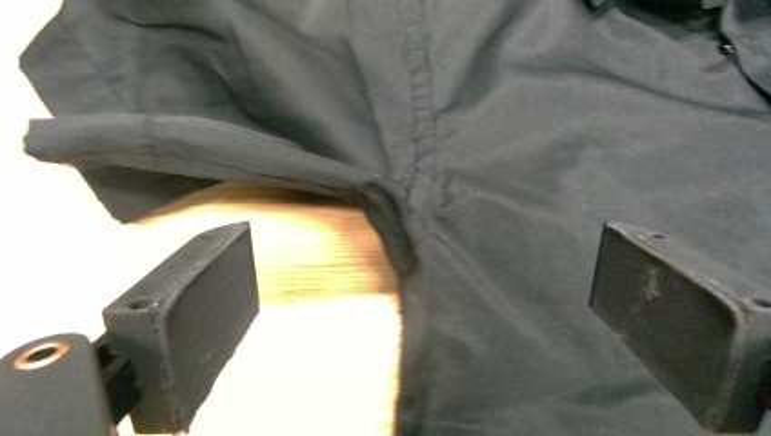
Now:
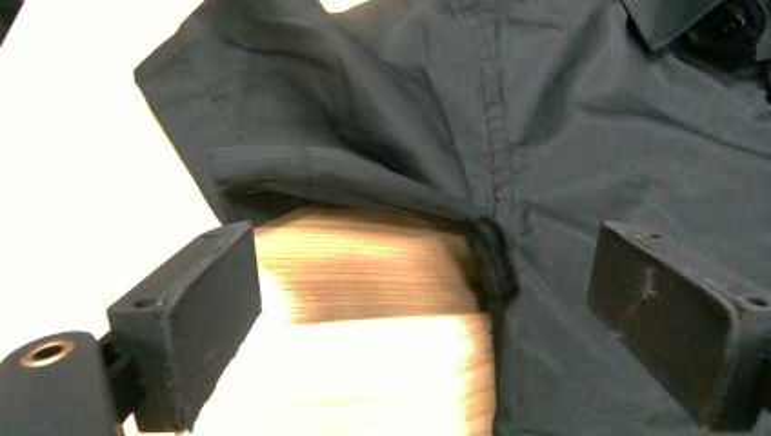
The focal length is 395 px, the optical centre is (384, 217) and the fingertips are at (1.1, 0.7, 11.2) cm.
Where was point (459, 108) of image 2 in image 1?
[381, 77]
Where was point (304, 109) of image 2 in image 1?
[205, 86]
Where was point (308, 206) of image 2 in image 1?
[206, 189]
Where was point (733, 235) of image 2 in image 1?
[678, 192]
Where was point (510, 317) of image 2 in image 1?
[412, 292]
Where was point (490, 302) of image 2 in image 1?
[397, 280]
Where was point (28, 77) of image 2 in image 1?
out of view
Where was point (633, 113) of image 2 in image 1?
[571, 70]
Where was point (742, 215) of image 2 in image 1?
[688, 169]
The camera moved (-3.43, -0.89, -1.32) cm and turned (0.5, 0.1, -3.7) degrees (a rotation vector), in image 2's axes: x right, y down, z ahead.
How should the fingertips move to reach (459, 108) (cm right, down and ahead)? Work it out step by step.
Match in image 1: (381, 77)
Lens distortion: small
Corrected for the turn = (381, 77) rotated by (-0.5, -0.1, 3.7) degrees = (389, 81)
Disparity in x = 389 - 459 = -70 px
Pixels from centre = 389 - 384 = 5 px
Depth = (focal length * move right - pixels from centre * move ahead) / disparity = (395 * (-3.43) - 5 * (-1.32)) / (-70) = (-1354.85 - (-6.6)) / (-70) = -1348.25 / (-70) = 19.3 cm
Right of the camera = (x - centre x) * depth / focal length = (459 - 384) * 19.3 / 395 = 3.7 cm
Down from the camera = (y - centre y) * depth / focal length = (108 - 217) * 19.3 / 395 = -5.3 cm
From the fingertips = (right, down, depth) - fingertips = (3.7, -5.3, 19.3) - (1.1, 0.7, 11.2) = (2.6, -6.0, 8.1) cm
Between the fingers? no
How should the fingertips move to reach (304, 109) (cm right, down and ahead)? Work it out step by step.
Match in image 1: (205, 86)
Lens distortion: small
Corrected for the turn = (205, 86) rotated by (-0.5, -0.1, 3.7) degrees = (213, 78)
Disparity in x = 213 - 304 = -91 px
Pixels from centre = 213 - 384 = -171 px
Depth = (focal length * move right - pixels from centre * move ahead) / disparity = (395 * (-3.43) - (-171) * (-1.32)) / (-91) = (-1354.85 - 225.72) / (-91) = -1580.57 / (-91) = 17.4 cm
Right of the camera = (x - centre x) * depth / focal length = (304 - 384) * 17.4 / 395 = -3.5 cm
Down from the camera = (y - centre y) * depth / focal length = (109 - 217) * 17.4 / 395 = -4.8 cm
From the fingertips = (right, down, depth) - fingertips = (-3.5, -4.8, 17.4) - (1.1, 0.7, 11.2) = (-4.6, -5.5, 6.2) cm
Between the fingers? no
